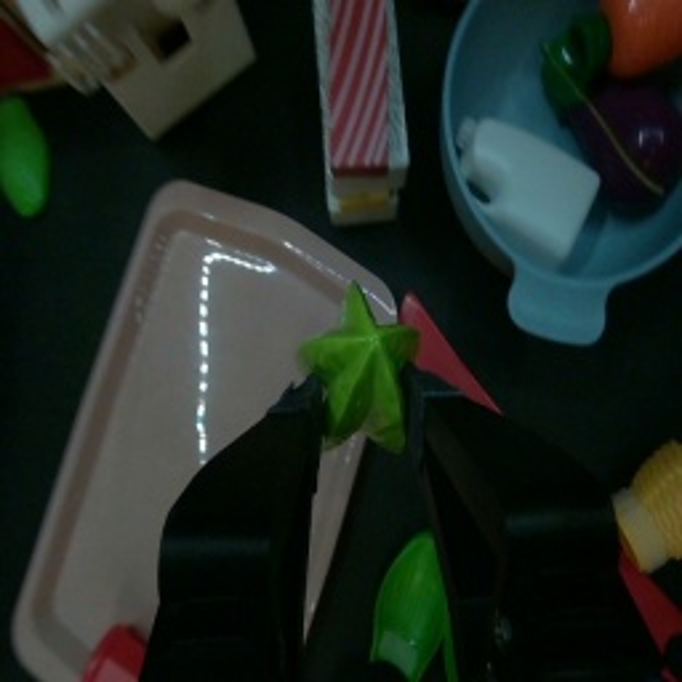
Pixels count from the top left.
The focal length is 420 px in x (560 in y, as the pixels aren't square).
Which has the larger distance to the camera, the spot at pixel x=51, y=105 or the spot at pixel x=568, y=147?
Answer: Looks like the spot at pixel x=51, y=105.
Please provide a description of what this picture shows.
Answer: A black gripper holds a green star-shaped object above a dark surface on which there are a pale pink tray, a blue container of toy items, a red-and-white striped object and several other colourful items.
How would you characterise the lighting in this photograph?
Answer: Dim, with dark shadows
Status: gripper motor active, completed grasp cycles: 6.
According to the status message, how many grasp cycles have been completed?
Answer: The status message reports that 6 grasp cycles have been completed.
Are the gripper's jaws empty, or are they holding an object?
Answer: The gripper's jaws are holding a green, star-shaped object.
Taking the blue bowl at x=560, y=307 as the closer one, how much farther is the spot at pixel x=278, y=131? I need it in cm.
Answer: 8.1 centimetres more distance.
